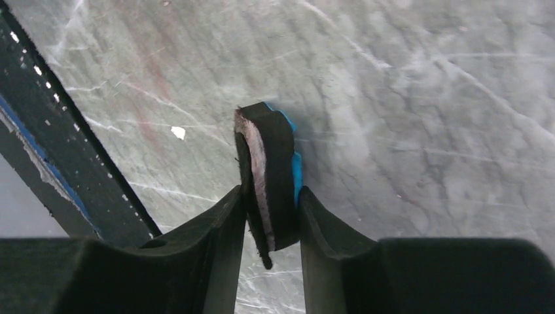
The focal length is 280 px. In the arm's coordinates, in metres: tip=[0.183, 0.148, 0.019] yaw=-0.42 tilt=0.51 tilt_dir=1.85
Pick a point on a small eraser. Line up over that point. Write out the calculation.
Small eraser: pixel (268, 164)
Going straight down, the gripper lands at: (271, 191)
Gap right in the picture ~ 0.006 m
Gap up in the picture ~ 0.026 m
Picture right, in the arm's axes = (cos(yaw), sin(yaw)) = (cos(-0.42), sin(-0.42)) = (0.913, -0.408)
Picture up, in the arm's axes = (-sin(yaw), cos(yaw)) = (0.408, 0.913)
Move = gap right * picture right + gap up * picture up = 0.006 * (0.913, -0.408) + 0.026 * (0.408, 0.913) = (0.016, 0.021) m
Goal = tip + move = (0.183, 0.148) + (0.016, 0.021) = (0.199, 0.169) m
Distance to move = sqrt(0.016**2 + 0.021**2) = 0.026 m
Lined up to begin with (within 0.02 m)? 0.026 >= 0.02, so no
